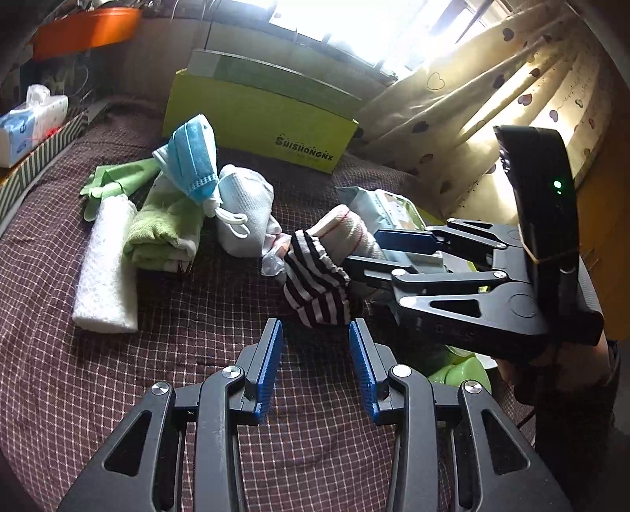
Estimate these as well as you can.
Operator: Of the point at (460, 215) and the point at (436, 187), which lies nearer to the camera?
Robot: The point at (436, 187)
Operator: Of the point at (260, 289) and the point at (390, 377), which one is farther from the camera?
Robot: The point at (260, 289)
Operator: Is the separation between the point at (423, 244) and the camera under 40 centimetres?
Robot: Yes
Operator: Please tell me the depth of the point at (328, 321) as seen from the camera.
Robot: Around 16.7 centimetres
